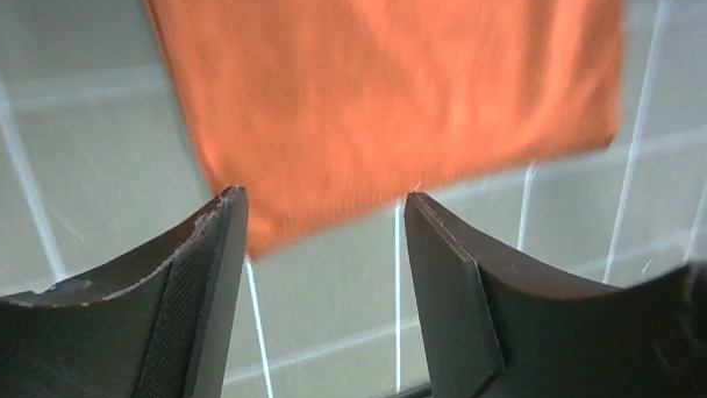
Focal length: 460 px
In the pointing direction, the distance still to close between the jaws and the rust-brown towel located at 379,32 is 13.5 cm.
Relative to the jaws, the side-to-side position of the rust-brown towel located at 379,32 is 2.9 cm right.
